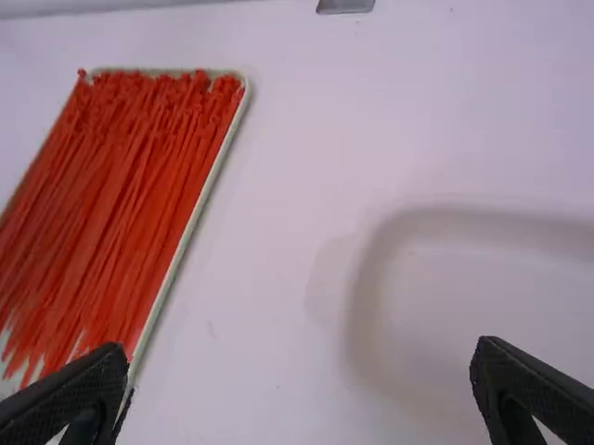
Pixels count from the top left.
Tell me which of the point at [123, 53] and the point at [521, 181] sits nearer to the lens. -> the point at [521, 181]
Tell me how far into the scene the point at [121, 61] sits, measured from the camera. Report lengths in cm. -> 48.0cm
For this image, determine the depth of the point at [257, 209]. Report lengths in cm. -> 32.7cm
Is the point at [55, 206] located more distant from the camera compared to the point at [464, 429]? Reply YES or NO. -> YES
What distance is the point at [399, 103] from the camera at? Report lengths in cm. -> 32.4cm
